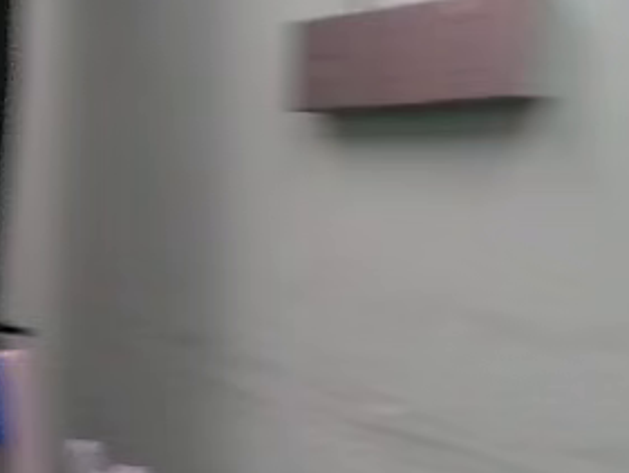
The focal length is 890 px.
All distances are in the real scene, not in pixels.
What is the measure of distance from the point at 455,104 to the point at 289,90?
8.13 inches

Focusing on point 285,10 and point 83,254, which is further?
point 83,254

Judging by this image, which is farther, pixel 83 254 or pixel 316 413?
pixel 83 254

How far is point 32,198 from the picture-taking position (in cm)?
149.1

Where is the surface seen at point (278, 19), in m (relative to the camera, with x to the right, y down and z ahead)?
(-0.044, -0.238, 1.026)

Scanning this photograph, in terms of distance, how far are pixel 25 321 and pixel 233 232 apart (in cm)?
62.8

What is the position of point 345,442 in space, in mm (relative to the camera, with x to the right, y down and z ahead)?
(34, 224, 957)

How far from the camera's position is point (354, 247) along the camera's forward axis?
3.110 ft

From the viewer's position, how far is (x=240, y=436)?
42.99 inches

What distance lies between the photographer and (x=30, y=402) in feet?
2.391

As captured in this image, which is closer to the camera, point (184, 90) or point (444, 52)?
point (444, 52)

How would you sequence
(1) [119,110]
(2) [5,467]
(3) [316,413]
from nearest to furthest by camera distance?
(2) [5,467] → (3) [316,413] → (1) [119,110]

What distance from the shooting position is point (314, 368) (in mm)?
992

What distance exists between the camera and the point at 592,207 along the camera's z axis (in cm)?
75.6

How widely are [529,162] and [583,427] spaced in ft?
0.742

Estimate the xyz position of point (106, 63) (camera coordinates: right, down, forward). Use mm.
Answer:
(-305, -251, 1302)

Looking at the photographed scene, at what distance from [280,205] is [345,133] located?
12.4 cm

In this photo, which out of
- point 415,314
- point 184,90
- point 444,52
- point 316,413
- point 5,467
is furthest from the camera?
point 184,90

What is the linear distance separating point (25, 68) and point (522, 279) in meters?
0.999

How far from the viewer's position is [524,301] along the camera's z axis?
798mm

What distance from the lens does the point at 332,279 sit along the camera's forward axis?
970 mm

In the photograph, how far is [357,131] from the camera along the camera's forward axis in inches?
37.18

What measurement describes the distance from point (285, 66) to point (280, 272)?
22.9cm
